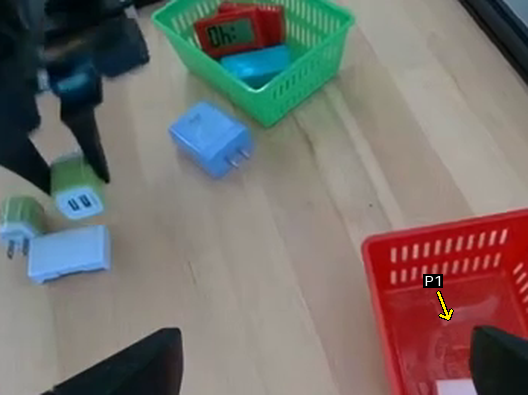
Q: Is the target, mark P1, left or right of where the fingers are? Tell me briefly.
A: Should be right.
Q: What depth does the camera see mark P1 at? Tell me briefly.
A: Roughly 13.2 in from the viewpoint.
